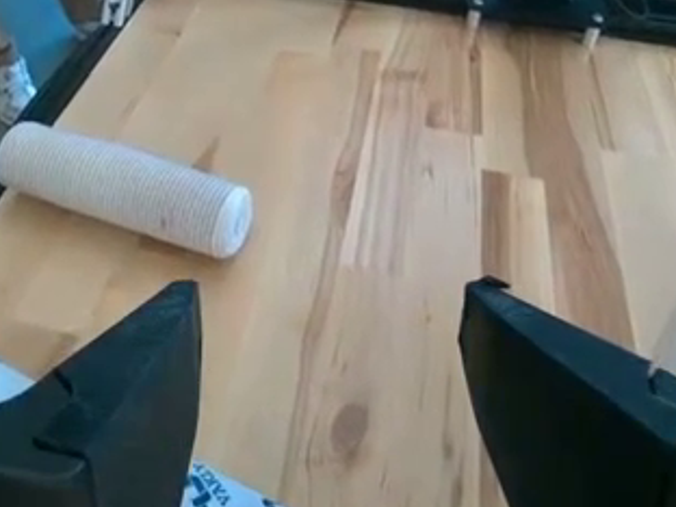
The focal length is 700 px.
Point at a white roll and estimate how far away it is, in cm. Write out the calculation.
Location: (96, 176)
Endpoints: (1, 145), (248, 227)
Apparent span = sqrt((248 - 1)^2 + (227 - 145)^2) = 260 px
Actual span ≈ 16.6 cm
Depth = focal length * actual span / apparent span = 700 * 16.6 / 260 = 44.7 cm
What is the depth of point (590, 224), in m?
0.470
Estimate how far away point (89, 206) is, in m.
0.434
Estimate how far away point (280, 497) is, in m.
0.328
